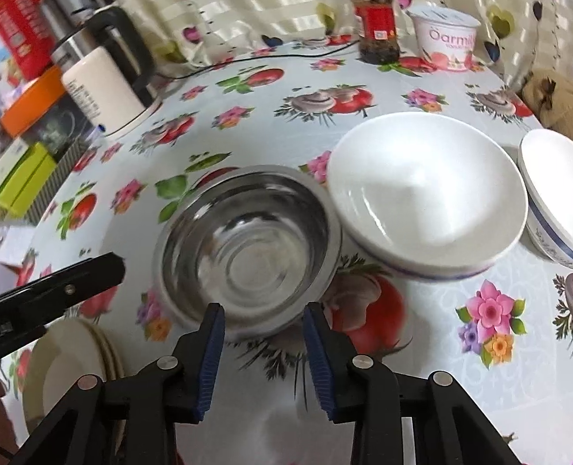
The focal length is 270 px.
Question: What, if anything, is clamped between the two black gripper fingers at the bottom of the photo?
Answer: Nothing; the fingers are open

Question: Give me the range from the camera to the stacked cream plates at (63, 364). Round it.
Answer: 17 cm.

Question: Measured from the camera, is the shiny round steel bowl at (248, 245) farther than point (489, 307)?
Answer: Yes.

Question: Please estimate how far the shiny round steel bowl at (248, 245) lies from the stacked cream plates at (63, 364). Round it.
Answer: 21 cm.

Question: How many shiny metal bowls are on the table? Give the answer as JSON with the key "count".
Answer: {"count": 1}

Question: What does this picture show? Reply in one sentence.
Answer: A black robot gripper reaches over a table with a floral, fruit-patterned covering that holds a shiny metal bowl, white bowls and other kitchen items.

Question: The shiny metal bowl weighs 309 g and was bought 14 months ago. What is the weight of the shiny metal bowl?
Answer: The shiny metal bowl weighs 309 g.

